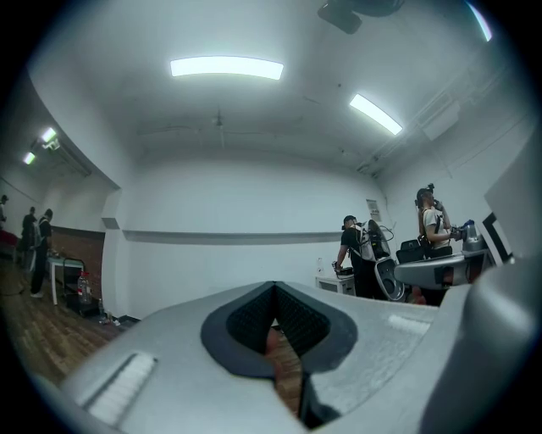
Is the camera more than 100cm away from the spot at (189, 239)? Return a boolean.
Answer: True
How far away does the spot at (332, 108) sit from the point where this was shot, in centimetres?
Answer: 148.3cm
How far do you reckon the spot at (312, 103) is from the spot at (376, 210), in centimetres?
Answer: 255.9cm
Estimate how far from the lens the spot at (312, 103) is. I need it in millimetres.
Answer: 1454mm
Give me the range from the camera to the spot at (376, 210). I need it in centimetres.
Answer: 246.3cm
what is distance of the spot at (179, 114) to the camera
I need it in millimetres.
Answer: 1394mm
